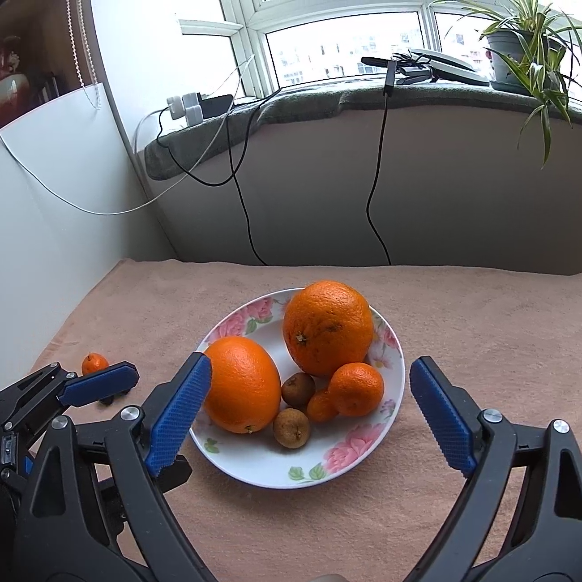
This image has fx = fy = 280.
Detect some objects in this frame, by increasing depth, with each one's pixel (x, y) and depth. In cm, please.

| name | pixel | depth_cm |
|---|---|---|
| large orange fruit | [355, 389] | 15.8 |
| white floral plate | [334, 447] | 16.0 |
| large orange fruit | [244, 395] | 16.2 |
| small brown round fruit | [291, 427] | 17.0 |
| large orange fruit | [327, 325] | 18.2 |
| small brown round fruit | [297, 391] | 19.2 |
| white power adapter | [188, 106] | 41.0 |
| black electronic device | [218, 106] | 42.4 |

